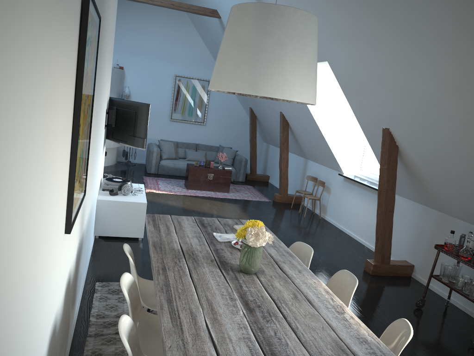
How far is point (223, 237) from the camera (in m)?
3.420
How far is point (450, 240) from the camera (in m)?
4.280
